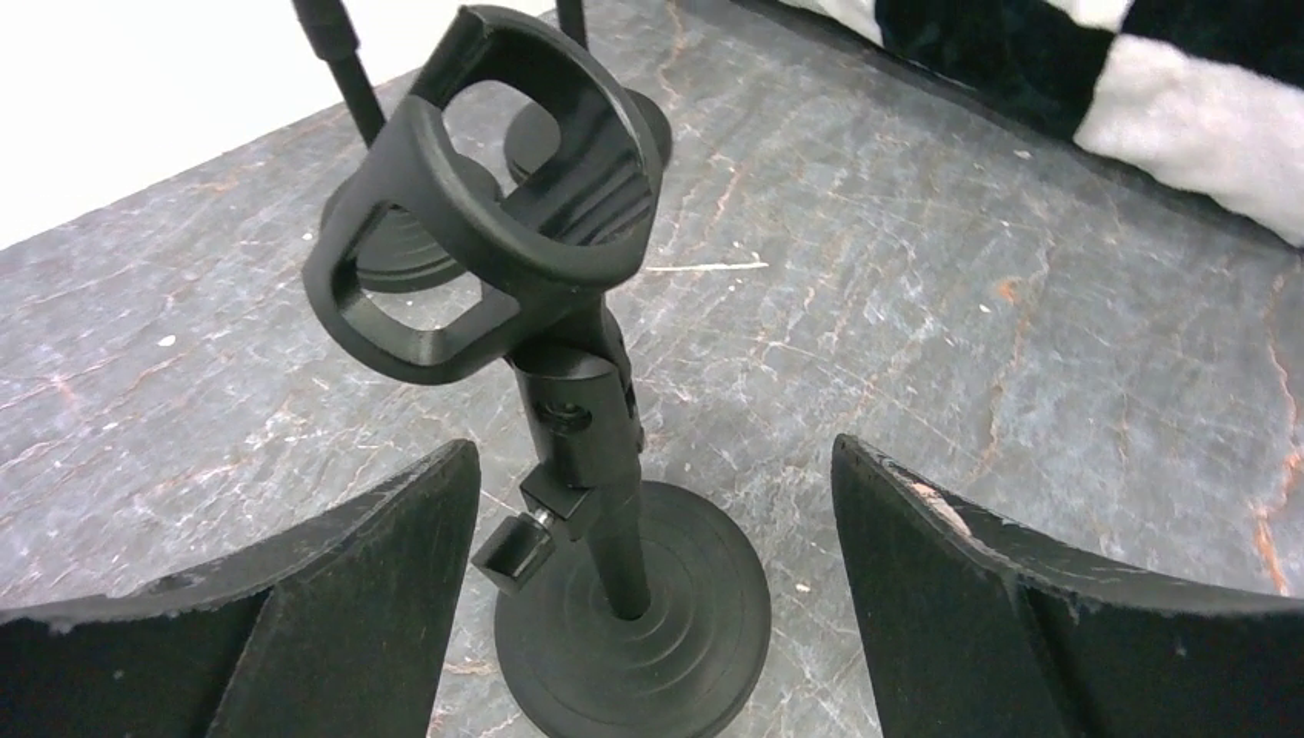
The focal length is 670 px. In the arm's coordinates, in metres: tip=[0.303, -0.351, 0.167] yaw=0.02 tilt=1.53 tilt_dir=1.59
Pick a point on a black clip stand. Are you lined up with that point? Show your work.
Black clip stand: at (631, 623)
Where the gripper would land, going straight down: (653, 453)
Offset right in the image ≈ -0.016 m
Offset up in the image ≈ 0.005 m (measured in the arm's xy plane; from this camera angle, the point appears below the landing spot)
Image right, in the arm's axes = (cos(yaw), sin(yaw)) = (cos(0.02), sin(0.02)) = (1.000, 0.020)
Image up, in the arm's axes = (-sin(yaw), cos(yaw)) = (-0.020, 1.000)
Move = offset right × image right + offset up × image up = -0.016 × (1.000, 0.020) + 0.005 × (-0.020, 1.000) = (-0.016, 0.005) m
Goal = tip + move = (0.303, -0.351) + (-0.016, 0.005) = (0.287, -0.346) m
Distance to move = √((-0.016)² + 0.005²) = 0.017 m
Lined up (within 0.02 m)? 0.017 < 0.02, so yes
